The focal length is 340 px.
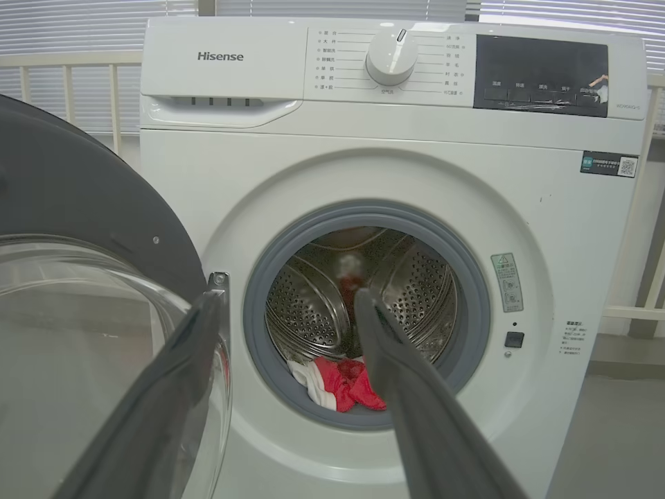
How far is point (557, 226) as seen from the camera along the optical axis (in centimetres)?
42.1

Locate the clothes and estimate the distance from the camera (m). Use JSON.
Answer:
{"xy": [340, 385], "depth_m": 0.537}

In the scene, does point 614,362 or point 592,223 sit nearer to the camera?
point 592,223

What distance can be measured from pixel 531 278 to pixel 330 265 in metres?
0.45

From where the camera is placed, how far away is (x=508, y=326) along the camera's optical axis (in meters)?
0.46

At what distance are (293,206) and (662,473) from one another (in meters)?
1.17

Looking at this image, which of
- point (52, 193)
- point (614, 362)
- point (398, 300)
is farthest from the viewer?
point (614, 362)

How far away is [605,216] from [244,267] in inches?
17.51

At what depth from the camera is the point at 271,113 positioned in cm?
40.2

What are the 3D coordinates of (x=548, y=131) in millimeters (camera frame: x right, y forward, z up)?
(244, 404, 133)

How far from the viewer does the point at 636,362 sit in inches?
51.75

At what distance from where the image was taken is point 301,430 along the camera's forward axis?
49.5 centimetres

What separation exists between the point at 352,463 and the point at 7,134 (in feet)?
1.85

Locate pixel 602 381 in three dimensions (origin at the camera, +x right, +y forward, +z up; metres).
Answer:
(0.995, 1.278, -0.488)

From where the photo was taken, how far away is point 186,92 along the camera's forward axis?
39.7 cm

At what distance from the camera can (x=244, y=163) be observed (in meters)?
0.41

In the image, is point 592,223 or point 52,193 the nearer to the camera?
point 52,193

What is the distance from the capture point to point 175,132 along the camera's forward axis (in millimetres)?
403
